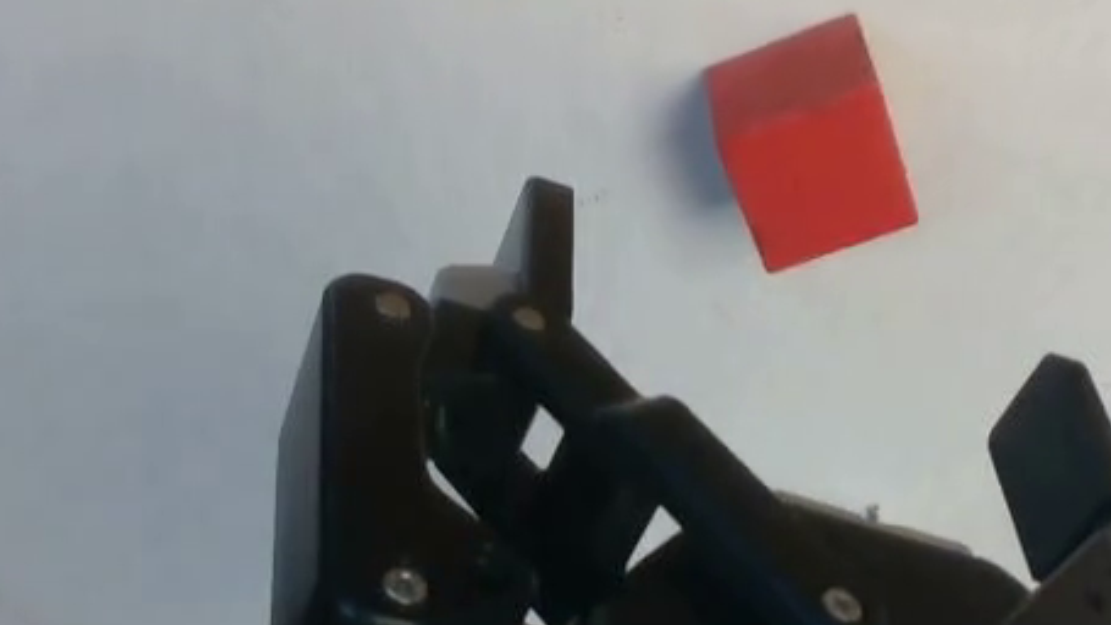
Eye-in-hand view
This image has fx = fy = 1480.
Operator: narrower than 100 mm, the cube located at (807, 140)?
Robot: Yes
Operator: the depth at the cube located at (807, 140)? Roughly is fine.
Robot: Approximately 432 mm.
